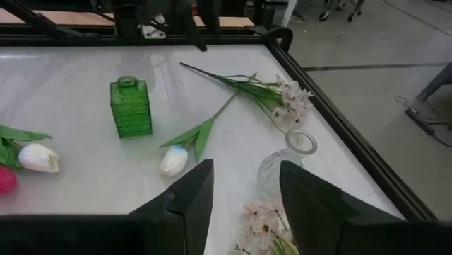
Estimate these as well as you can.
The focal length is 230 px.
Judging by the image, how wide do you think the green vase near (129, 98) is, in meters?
0.049 m
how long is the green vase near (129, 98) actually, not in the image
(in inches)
3.6 in
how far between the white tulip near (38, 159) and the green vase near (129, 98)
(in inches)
5.1 in
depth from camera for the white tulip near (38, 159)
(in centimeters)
27.8 cm
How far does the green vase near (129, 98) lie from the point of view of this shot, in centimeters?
31.5 cm
